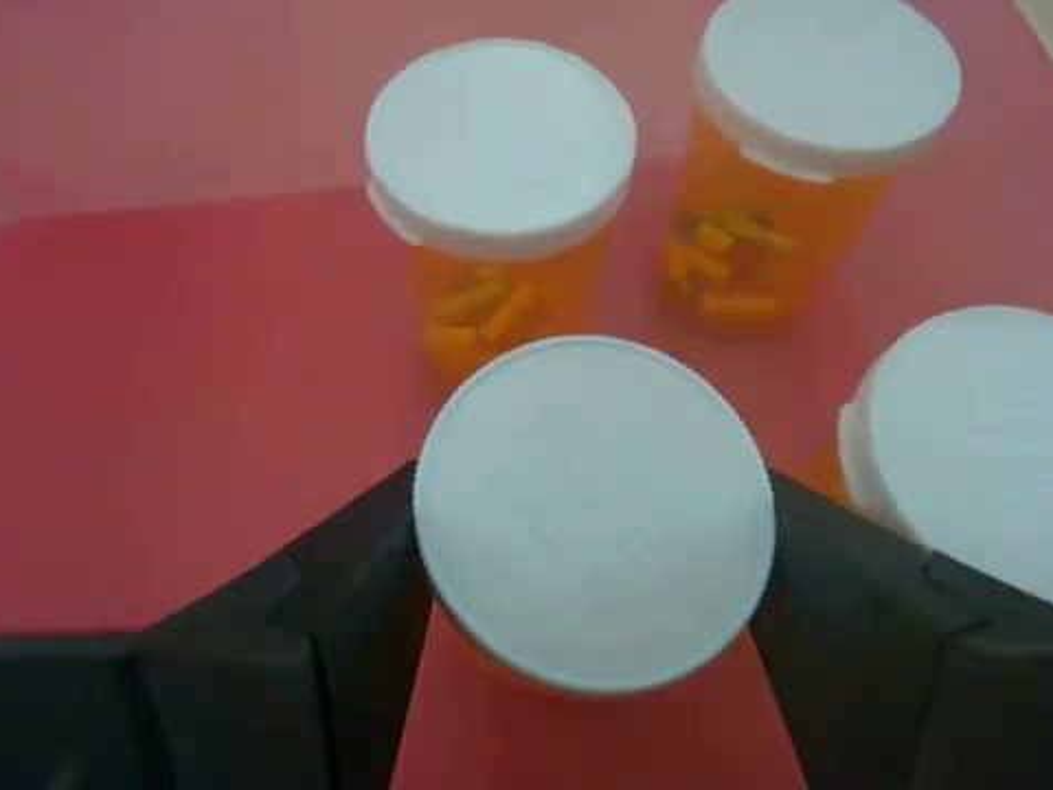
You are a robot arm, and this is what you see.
Could a parallel gripper set to 20 millimetres close around the white cap near (595, 497)? Return a boolean.
Answer:
False
distance from camera to the white cap near (595, 497) in millimetres? No need to be exact.
Answer:
89
